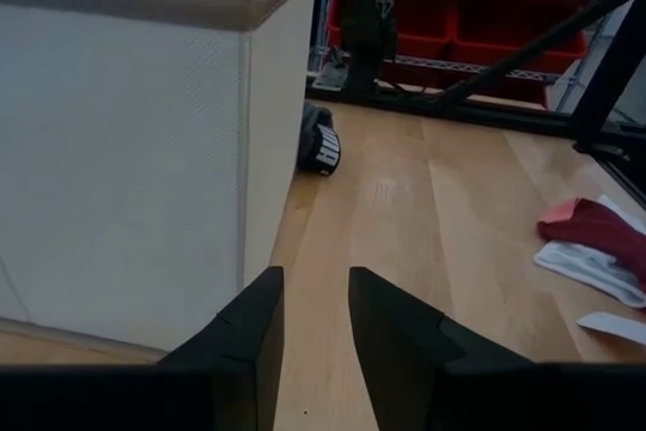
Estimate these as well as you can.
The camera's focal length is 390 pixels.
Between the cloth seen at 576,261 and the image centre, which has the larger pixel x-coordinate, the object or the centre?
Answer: The object
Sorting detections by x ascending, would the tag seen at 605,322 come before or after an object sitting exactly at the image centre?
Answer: After
